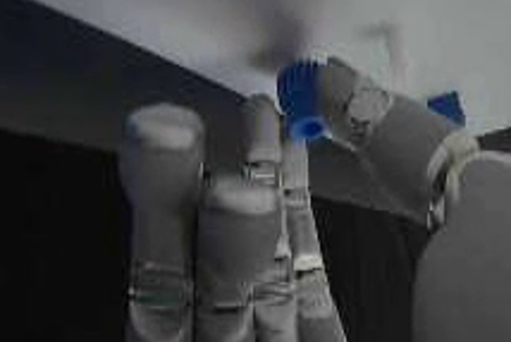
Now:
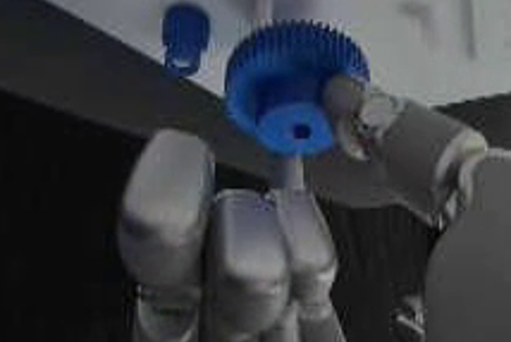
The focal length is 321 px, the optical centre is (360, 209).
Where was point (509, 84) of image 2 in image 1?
out of view
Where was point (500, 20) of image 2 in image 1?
out of view
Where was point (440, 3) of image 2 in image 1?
out of view
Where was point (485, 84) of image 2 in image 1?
out of view
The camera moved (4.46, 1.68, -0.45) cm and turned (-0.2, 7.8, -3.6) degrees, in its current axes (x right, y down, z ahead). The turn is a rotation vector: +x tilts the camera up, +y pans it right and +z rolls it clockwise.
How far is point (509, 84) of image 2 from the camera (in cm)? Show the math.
In image 1: out of view, so can't triangulate
Estimated depth ≈ 20.5 cm
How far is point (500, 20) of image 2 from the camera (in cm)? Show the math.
In image 1: out of view, so can't triangulate
Estimated depth ≈ 13.4 cm
